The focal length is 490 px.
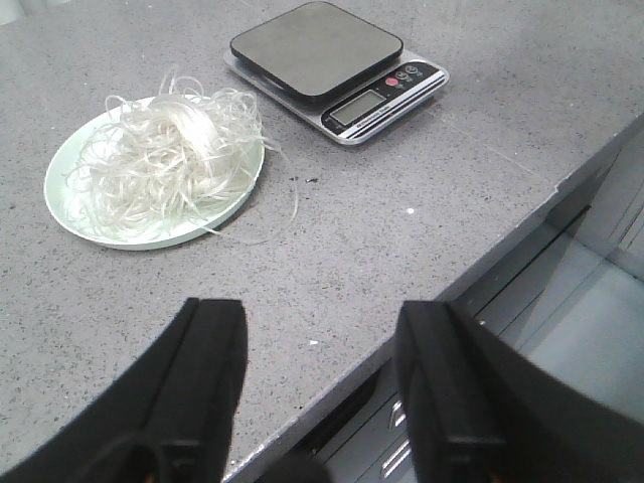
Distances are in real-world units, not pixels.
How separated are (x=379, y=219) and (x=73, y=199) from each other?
9.94 inches

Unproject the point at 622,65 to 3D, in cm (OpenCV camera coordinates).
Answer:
(31.2, -16.0, 51.8)

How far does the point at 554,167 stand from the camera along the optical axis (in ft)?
1.398

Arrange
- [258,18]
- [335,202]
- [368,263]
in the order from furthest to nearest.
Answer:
[258,18] > [335,202] > [368,263]

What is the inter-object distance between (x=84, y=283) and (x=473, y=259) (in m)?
0.290

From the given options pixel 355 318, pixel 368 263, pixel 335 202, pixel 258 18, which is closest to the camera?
pixel 355 318

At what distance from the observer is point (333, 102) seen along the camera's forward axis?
0.463m

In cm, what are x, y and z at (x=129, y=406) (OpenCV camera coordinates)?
(-3.0, 2.9, 7.6)

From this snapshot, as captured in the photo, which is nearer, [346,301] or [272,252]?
[346,301]

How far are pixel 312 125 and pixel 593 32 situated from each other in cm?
34.7

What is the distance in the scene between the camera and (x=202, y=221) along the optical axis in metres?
0.382

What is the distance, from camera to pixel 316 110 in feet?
1.499

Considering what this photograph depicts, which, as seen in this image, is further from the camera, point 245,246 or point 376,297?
point 245,246

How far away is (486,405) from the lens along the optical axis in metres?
0.082

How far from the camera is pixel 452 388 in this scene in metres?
0.086

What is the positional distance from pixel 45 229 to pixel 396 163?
299 mm

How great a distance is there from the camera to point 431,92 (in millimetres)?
473

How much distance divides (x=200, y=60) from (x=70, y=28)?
7.80 inches

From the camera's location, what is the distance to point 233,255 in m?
0.380

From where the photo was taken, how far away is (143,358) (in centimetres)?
8.8

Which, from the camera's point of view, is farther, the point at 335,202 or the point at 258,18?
the point at 258,18

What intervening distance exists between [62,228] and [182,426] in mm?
383

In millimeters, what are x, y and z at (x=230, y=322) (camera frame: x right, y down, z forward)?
(-19, 21, 102)
